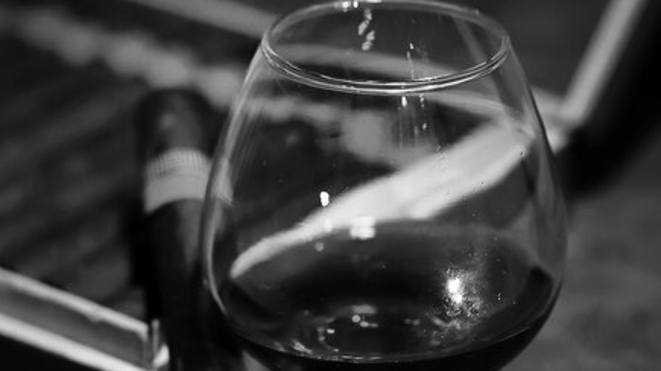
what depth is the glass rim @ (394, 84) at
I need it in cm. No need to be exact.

48 cm

